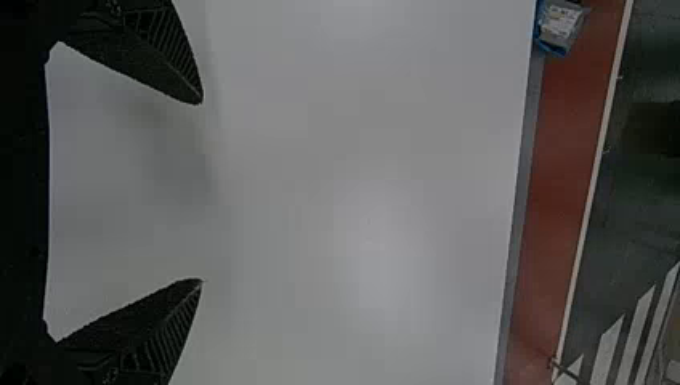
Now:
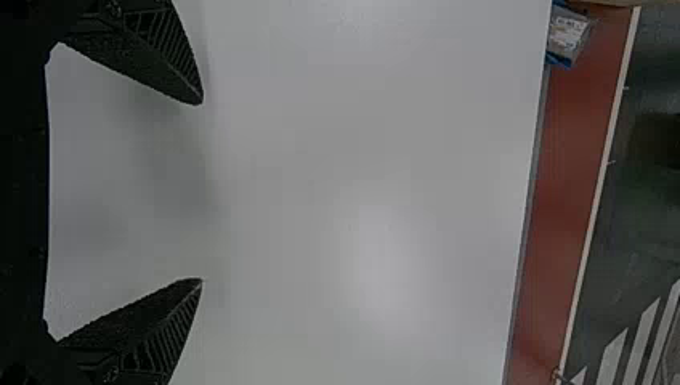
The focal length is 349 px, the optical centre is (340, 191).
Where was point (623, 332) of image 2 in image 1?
[619, 320]
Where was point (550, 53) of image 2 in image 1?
[543, 42]
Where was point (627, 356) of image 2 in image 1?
[624, 343]
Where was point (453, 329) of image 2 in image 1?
[445, 307]
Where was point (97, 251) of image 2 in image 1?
[91, 227]
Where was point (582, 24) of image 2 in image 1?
[576, 13]
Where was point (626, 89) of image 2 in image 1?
[620, 78]
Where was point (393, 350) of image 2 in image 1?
[386, 327]
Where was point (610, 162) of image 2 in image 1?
[605, 152]
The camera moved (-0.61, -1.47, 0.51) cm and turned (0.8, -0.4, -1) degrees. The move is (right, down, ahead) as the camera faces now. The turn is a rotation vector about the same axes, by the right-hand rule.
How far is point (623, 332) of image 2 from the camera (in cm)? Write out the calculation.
In image 1: (619, 320)
Lens distortion: small
With the camera's turn undone = (619, 320) rotated by (-0.8, 0.4, 1) degrees = (622, 331)
Disparity in x = 622 − 623 = -1 px, too small to triangulate
Estimated depth ≈ 367.0 cm
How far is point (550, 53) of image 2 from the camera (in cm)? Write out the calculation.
In image 1: (543, 42)
Lens distortion: small
With the camera's turn undone = (543, 42) rotated by (-0.8, 0.4, 1) degrees = (548, 51)
Disparity in x = 548 − 550 = -2 px, too small to triangulate
Estimated depth ≈ 166.1 cm
